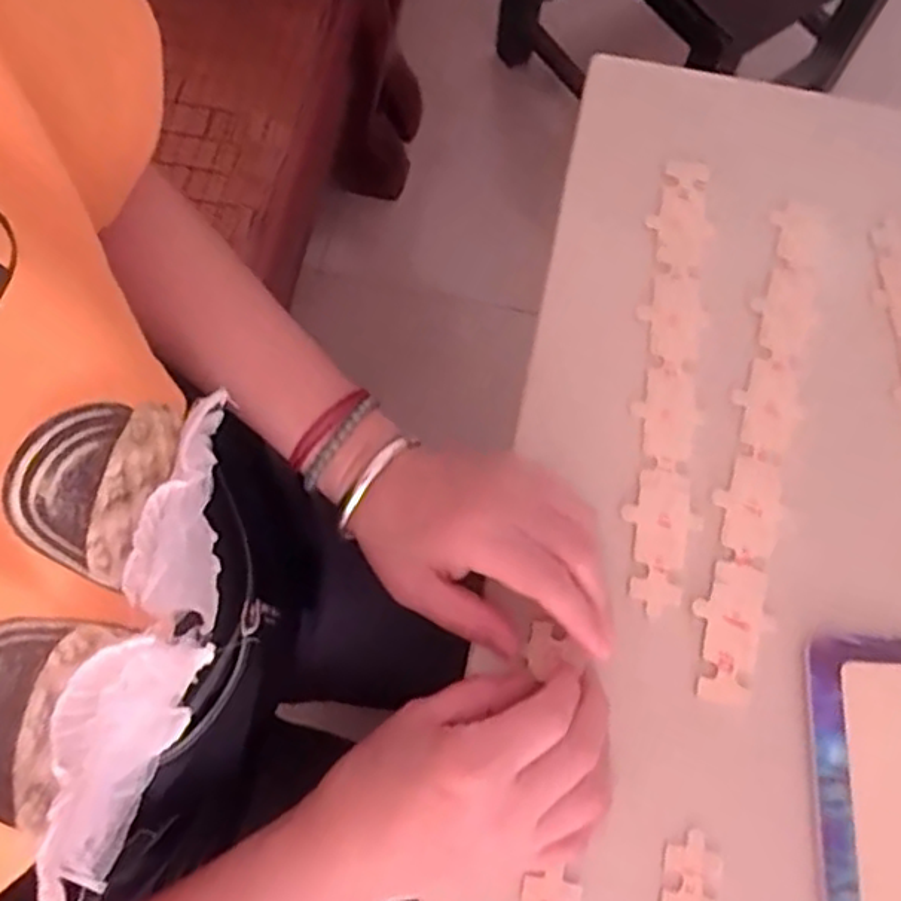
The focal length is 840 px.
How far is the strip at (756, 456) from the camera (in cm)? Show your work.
Edge pixels: (799, 206), (715, 704)
Real span ≈ 25.0 cm
Span in the image = √((799 − 715)² + (704 − 206)²) = 505 px
Depth = focal length × real span / span in the image = 840 × 25.0 / 505 = 41.6 cm
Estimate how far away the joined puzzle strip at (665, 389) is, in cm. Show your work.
Edge pixels: (679, 163), (652, 615)
Real span ≈ 23.2 cm
Span in the image = √((679 − 652)² + (615 − 163)²) = 453 px
Depth = focal length × real span / span in the image = 840 × 23.2 / 453 = 43.0 cm
